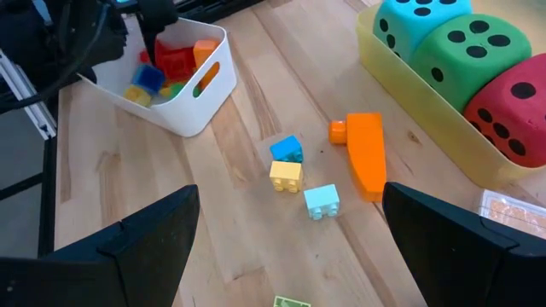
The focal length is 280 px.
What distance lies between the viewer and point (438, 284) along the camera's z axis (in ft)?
0.27

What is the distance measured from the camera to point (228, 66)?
14.75 inches

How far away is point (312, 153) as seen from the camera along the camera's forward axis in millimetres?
336

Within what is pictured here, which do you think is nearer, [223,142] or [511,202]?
[511,202]

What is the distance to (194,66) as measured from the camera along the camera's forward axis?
16.02 inches

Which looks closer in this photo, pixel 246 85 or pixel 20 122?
pixel 246 85

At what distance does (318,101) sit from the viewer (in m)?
0.37

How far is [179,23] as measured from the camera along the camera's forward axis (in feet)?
1.29

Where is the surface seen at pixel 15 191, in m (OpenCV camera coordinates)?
(-1.351, 0.213, 1.455)

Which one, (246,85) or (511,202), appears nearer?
(511,202)

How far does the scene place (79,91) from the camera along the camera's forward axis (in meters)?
0.47

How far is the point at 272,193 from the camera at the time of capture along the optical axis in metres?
0.32

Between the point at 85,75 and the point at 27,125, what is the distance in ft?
6.04

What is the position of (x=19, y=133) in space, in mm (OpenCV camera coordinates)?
(-1543, -109, 1683)

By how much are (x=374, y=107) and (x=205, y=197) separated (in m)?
0.24

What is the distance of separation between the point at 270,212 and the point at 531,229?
0.24m

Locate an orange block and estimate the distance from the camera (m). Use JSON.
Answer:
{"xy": [367, 153], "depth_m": 0.288}

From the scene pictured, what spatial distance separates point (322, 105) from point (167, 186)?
8.87 inches
